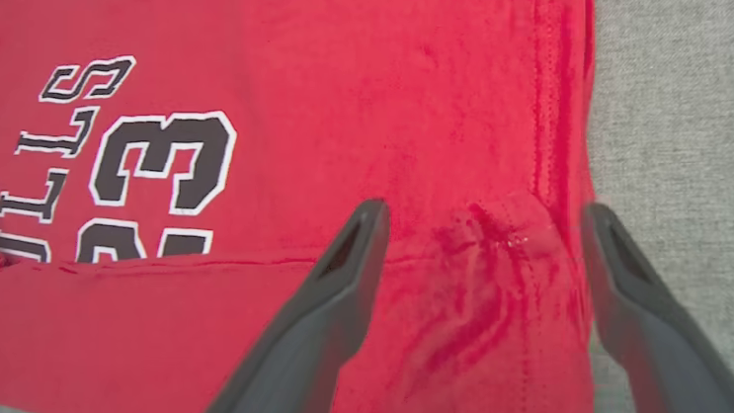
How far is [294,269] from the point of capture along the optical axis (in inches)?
7.04

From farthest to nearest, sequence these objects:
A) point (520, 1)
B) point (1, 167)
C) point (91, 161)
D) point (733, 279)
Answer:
point (1, 167) → point (91, 161) → point (520, 1) → point (733, 279)

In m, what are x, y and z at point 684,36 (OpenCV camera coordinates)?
(0.097, -0.052, 0.131)

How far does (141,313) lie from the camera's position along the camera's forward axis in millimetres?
212

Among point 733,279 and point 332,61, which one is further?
point 332,61

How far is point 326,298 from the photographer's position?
3.22 inches

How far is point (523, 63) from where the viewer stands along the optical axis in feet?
0.497

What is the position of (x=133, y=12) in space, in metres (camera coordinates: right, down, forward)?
(-0.119, -0.101, 0.269)

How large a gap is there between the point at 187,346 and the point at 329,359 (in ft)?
0.438

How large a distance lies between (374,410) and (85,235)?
0.166 meters

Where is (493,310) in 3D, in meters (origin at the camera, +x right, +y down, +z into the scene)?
(0.034, 0.028, 0.130)

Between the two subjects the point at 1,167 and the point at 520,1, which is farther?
the point at 1,167

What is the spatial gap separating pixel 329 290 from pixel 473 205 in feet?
0.227

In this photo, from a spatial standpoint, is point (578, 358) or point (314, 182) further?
point (314, 182)

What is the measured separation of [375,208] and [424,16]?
0.346 feet

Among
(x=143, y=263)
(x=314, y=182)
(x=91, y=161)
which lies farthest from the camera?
(x=91, y=161)

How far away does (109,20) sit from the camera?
0.281m

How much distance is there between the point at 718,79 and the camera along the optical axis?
12.3cm

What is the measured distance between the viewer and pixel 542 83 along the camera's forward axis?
5.76 inches

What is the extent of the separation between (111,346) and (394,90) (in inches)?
5.94

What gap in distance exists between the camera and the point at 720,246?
11.6cm

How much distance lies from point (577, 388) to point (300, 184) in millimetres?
115

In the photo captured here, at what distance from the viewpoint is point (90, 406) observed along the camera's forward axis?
216 mm
